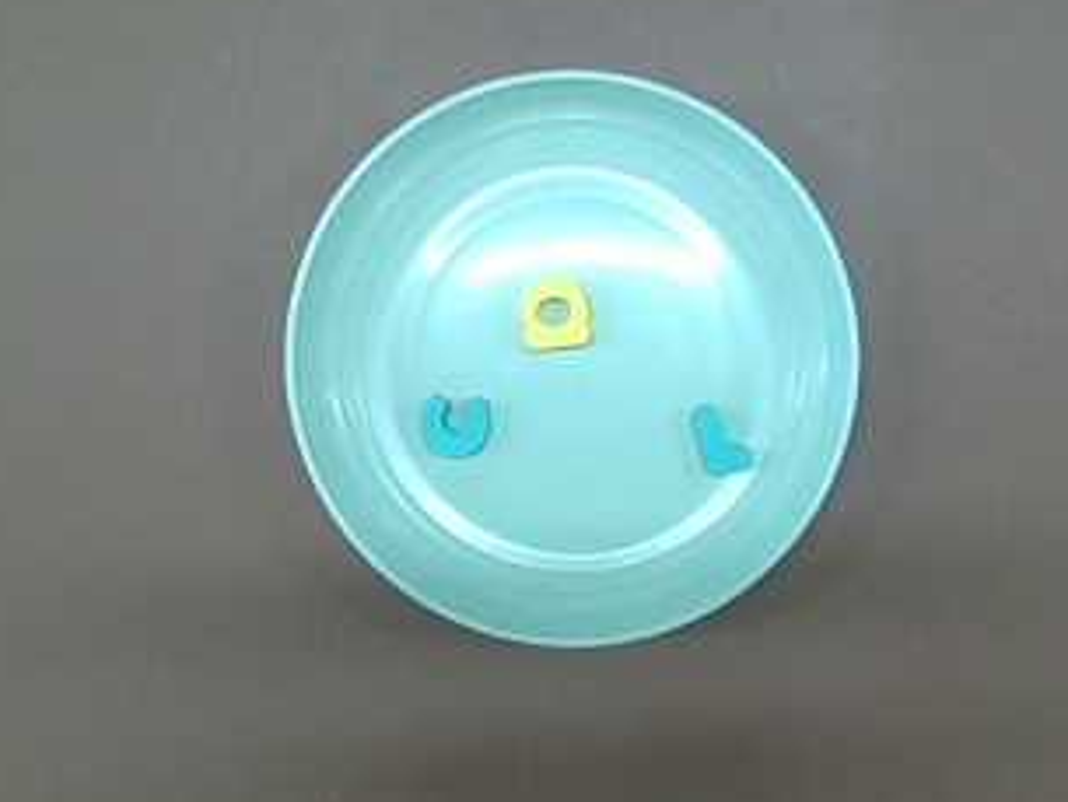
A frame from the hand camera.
Query: Does the plate measure less than 0.3 meters from side to side?
[A] Yes
[B] No
Result: A
